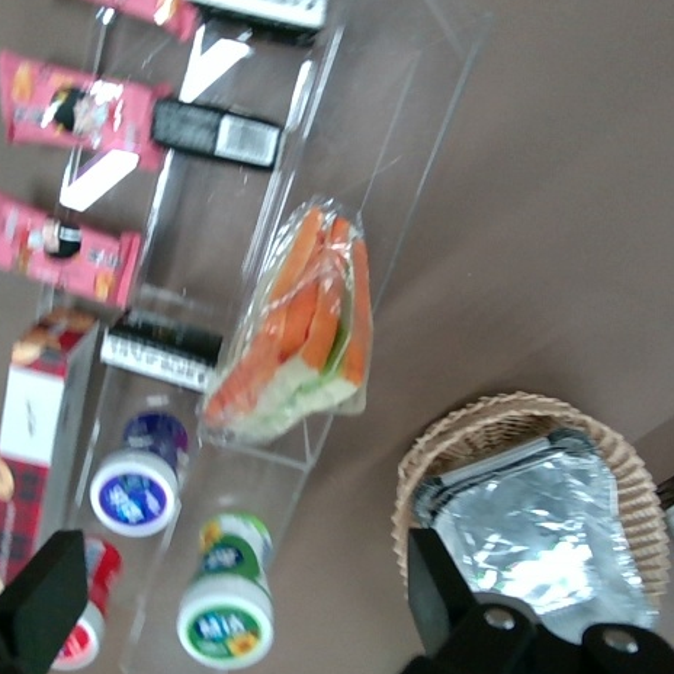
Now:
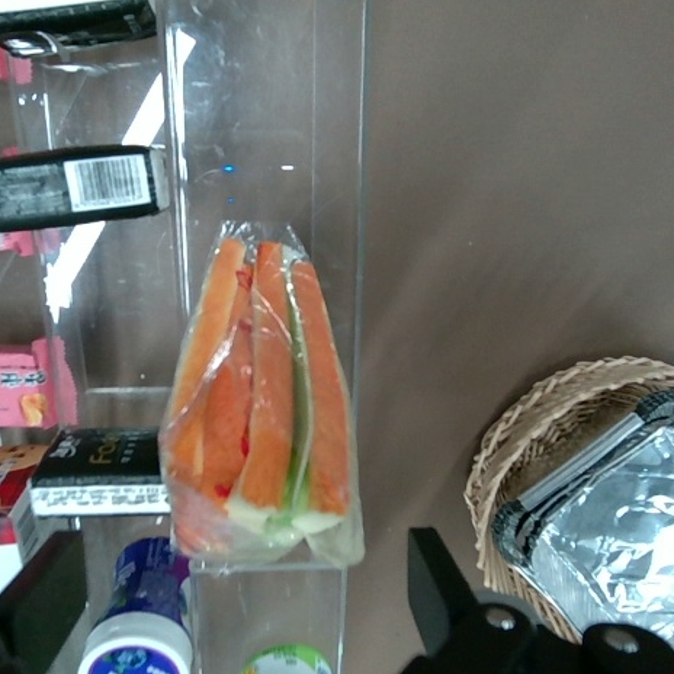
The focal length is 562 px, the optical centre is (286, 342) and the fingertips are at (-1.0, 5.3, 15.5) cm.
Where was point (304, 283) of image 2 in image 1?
[358, 255]
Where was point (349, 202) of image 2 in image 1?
[402, 207]
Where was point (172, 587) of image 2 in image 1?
[172, 449]
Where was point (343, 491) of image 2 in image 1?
[360, 375]
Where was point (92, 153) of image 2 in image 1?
[246, 117]
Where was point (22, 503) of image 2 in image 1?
[78, 351]
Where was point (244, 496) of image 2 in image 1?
[303, 357]
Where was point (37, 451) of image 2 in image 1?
[86, 318]
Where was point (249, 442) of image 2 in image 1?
[309, 332]
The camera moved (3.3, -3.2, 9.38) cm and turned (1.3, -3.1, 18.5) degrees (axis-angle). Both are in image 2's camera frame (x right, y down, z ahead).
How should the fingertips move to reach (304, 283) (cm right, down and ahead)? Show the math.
Same point in image 1: (358, 255)
Lens distortion: small
With the camera's turn undone = (358, 255) rotated by (-1.3, 3.1, -18.5) degrees = (359, 244)
Disparity in x = 359 - 304 = 55 px
Pixels from centre = 359 - 286 = 73 px
Depth = (focal length · move right - pixels from centre · move ahead) / disparity = (562 · 3.3 - 73 · 9.38) / 55 = (1854.6 - 684.74) / 55 = 1169.86 / 55 = 21.3 cm
Right of the camera = (x - centre x) · depth / focal length = (304 - 286) · 21.3 / 562 = 0.7 cm
Down from the camera = (y - centre y) · depth / focal length = (283 - 342) · 21.3 / 562 = -2.2 cm
From the fingertips = (right, down, depth) - fingertips = (0.7, -2.2, 21.3) - (-1.0, 5.3, 15.5) = (1.7, -7.5, 5.8) cm
Would closing now pinch that exact spot? no
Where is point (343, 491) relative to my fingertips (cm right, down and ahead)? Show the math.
Same point in image 1: (360, 375)
Lens distortion: small
With the camera's turn undone = (360, 375) rotated by (-1.3, 3.1, -18.5) degrees = (400, 358)
Disparity in y = 358 - 491 = -133 px
Pixels from centre = 358 - 342 = 16 px
Depth = (focal length · move down - pixels from centre · move ahead) / disparity = (562 · (-3.2) - 16 · 9.38) / (-133) = (-1798.4 - 150.08) / (-133) = -1948.48 / (-133) = 14.7 cm
Right of the camera = (x - centre x) · depth / focal length = (343 - 286) · 14.7 / 562 = 1.5 cm
Down from the camera = (y - centre y) · depth / focal length = (491 - 342) · 14.7 / 562 = 3.9 cm
From the fingertips = (right, down, depth) - fingertips = (1.5, 3.9, 14.7) - (-1.0, 5.3, 15.5) = (2.5, -1.4, -0.8) cm
Would closing now pinch that exact spot? maybe
